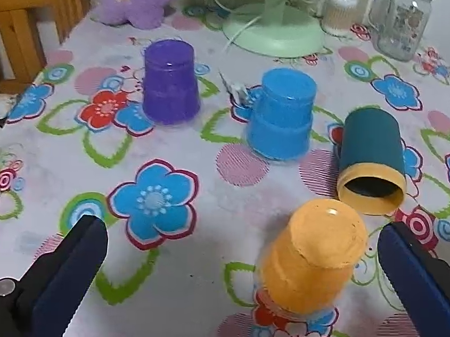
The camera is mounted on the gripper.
Which way, right or left in the image, would the purple cup at pixel column 170, row 85 be shoved if the blue cup at pixel column 282, row 112 were pushed straight into it? left
Put a dot at the midpoint of the blue cup at pixel column 282, row 112 and the purple cup at pixel column 170, row 85: is the purple cup at pixel column 170, row 85 to the dot's right or left? left
Would the orange cup at pixel column 309, row 263 survive a crop that discards the right half of the image? no
Measured horizontally, which side edge of the photo is a longer distance from the orange cup at pixel column 309, row 263: right or left? left
